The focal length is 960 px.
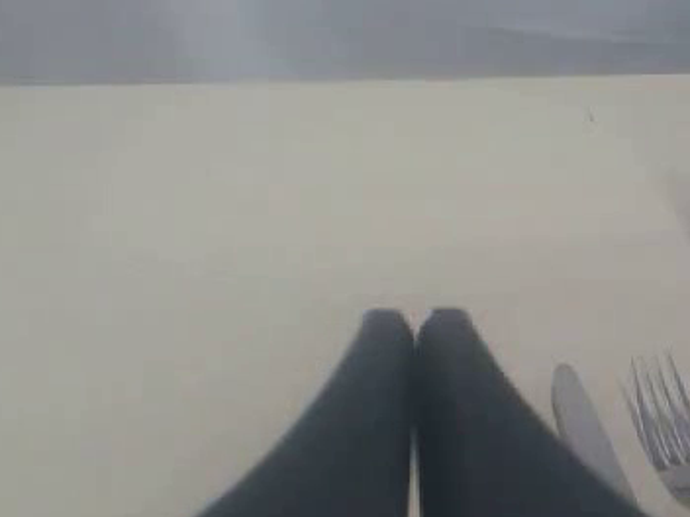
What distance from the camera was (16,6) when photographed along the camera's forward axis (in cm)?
84.8

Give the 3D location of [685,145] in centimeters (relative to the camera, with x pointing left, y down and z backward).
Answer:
(-22.1, -7.2, -60.9)

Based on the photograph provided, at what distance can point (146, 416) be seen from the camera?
1.369ft

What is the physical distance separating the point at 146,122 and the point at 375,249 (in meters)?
0.216

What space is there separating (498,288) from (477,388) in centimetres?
38.8

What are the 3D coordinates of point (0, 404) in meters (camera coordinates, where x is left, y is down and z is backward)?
(0.142, 0.059, -0.428)

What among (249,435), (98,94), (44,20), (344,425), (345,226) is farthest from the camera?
(44,20)

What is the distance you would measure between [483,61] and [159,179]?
0.420 m

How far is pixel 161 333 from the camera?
1.513 feet

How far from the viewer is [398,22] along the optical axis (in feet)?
2.854

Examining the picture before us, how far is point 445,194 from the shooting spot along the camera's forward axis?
55.9cm

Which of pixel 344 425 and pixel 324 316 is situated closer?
pixel 344 425

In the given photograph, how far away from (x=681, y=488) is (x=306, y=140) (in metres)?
0.332

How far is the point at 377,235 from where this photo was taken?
525 mm

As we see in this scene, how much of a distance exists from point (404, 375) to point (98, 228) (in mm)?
457

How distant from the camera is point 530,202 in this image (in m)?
0.552

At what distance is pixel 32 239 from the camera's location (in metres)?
0.530

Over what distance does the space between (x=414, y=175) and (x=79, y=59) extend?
42.5 cm

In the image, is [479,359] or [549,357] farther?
[549,357]

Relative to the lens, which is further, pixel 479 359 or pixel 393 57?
pixel 393 57

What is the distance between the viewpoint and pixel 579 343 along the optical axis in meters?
0.445

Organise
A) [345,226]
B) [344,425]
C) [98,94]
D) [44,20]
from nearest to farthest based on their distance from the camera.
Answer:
[344,425]
[345,226]
[98,94]
[44,20]

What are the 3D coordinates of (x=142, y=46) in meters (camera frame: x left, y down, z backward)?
(0.181, -0.190, -0.864)
